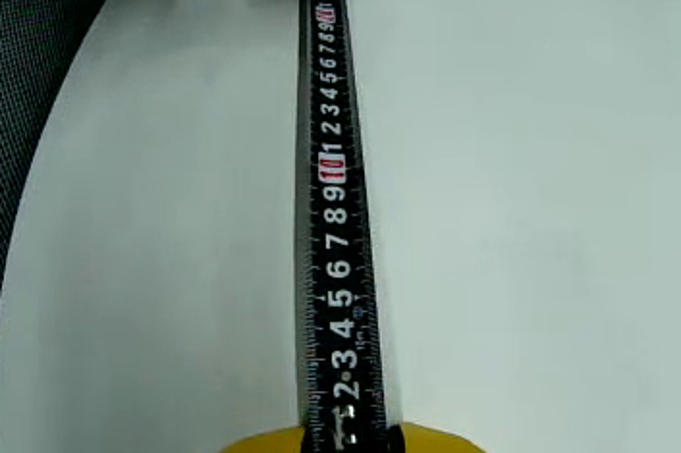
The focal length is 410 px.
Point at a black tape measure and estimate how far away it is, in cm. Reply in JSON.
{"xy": [344, 396], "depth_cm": 11.3}
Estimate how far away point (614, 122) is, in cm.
18.0
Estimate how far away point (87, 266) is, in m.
0.15
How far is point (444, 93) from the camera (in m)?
0.18
